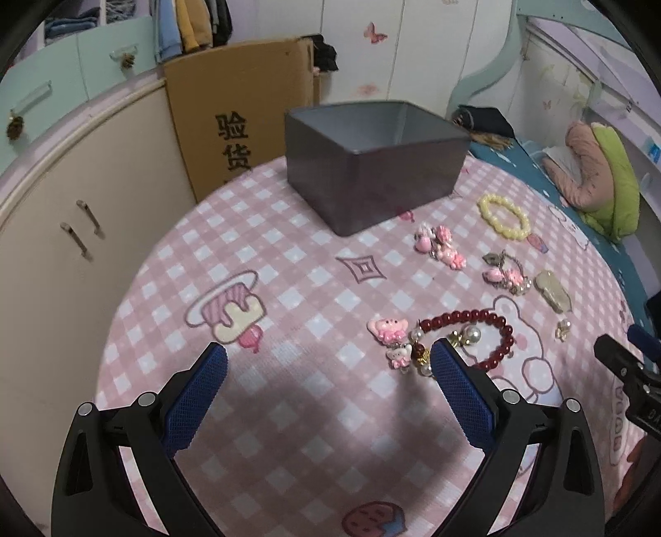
* **nearer item, the point at (357, 70) vs the point at (523, 297):** the point at (523, 297)
* **farther target (the point at (523, 209), the point at (455, 239)):** the point at (523, 209)
* **distant one of the point at (461, 80), the point at (385, 149):** the point at (461, 80)
* **viewer distance to the point at (356, 364):** 13.2 cm
* **point-to-point distance the point at (357, 70)–the point at (385, 149):** 138.8 cm
